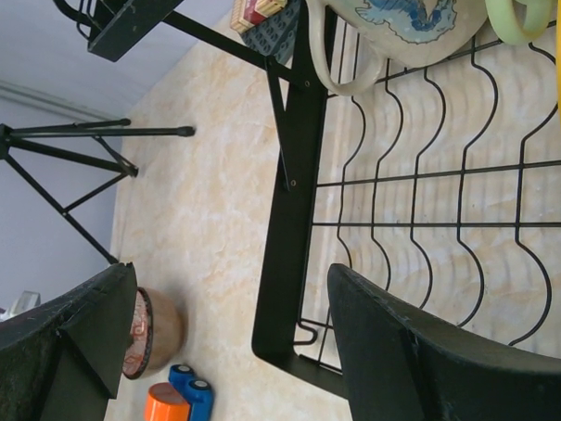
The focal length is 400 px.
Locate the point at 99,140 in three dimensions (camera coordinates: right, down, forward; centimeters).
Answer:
(-30.3, -11.7, 64.4)

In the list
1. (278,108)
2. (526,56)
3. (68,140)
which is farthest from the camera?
(68,140)

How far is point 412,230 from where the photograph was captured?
32.4cm

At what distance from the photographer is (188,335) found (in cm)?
56.2

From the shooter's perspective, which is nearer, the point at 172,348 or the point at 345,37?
the point at 345,37

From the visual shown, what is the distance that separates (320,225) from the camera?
0.407m

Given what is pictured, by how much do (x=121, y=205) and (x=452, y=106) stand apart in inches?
28.85

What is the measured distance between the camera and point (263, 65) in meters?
0.343

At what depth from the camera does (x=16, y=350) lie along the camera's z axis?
66 millimetres

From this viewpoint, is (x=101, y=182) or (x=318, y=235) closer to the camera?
(x=318, y=235)

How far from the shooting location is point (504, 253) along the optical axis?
0.927 ft

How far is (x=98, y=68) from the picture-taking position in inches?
31.01

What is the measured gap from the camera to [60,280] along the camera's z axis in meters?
0.841

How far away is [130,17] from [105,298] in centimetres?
15.7

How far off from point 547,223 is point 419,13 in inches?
6.20

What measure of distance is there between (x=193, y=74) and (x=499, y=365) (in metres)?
0.723

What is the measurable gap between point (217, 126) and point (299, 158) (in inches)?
10.64

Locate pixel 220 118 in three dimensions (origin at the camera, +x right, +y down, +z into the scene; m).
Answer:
(-0.093, -0.140, 0.605)

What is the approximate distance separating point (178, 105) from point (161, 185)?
0.502ft

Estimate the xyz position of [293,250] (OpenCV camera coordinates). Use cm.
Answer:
(1.1, 3.7, 37.3)

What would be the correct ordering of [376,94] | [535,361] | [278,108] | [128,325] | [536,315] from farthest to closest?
1. [376,94]
2. [278,108]
3. [536,315]
4. [128,325]
5. [535,361]

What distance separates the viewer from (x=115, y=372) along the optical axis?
11.8 cm

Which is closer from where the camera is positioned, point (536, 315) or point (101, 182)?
point (536, 315)
